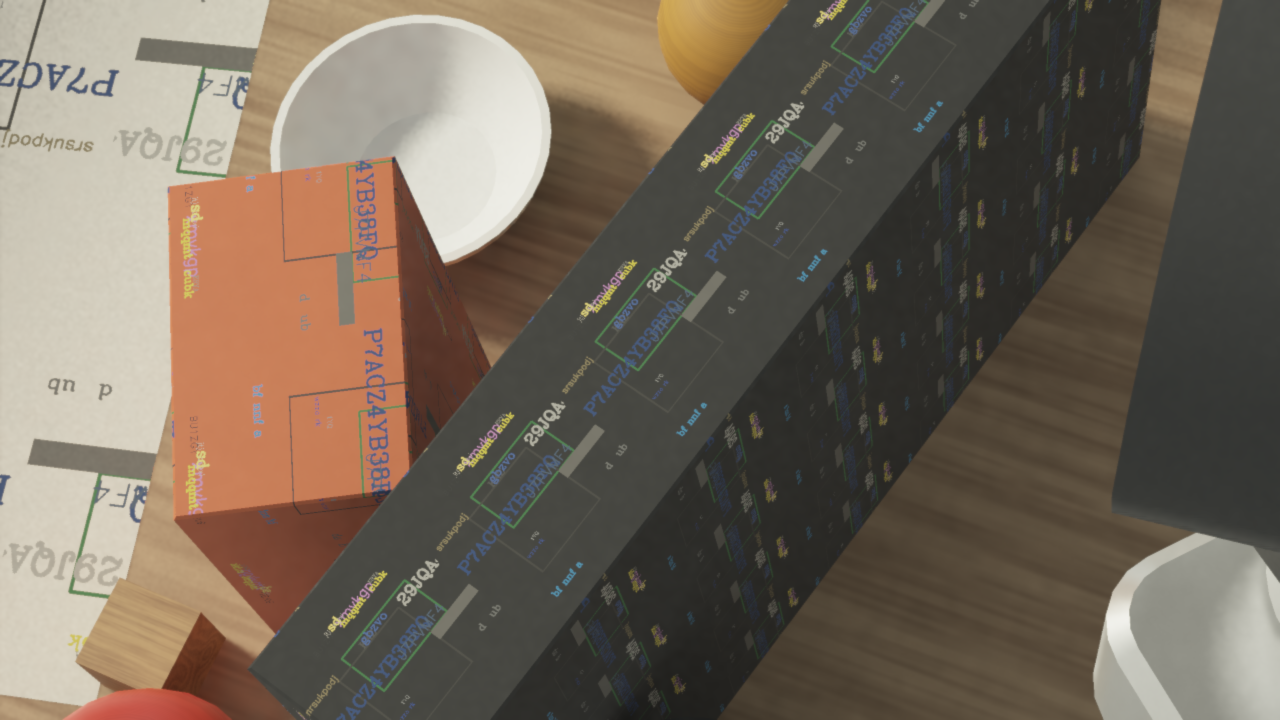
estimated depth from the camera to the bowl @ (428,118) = 0.886 m
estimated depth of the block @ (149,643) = 0.799 m
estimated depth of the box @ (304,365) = 0.675 m
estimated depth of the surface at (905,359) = 0.743 m
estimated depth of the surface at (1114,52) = 0.746 m
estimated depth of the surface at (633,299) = 0.644 m
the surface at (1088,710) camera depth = 0.787 m
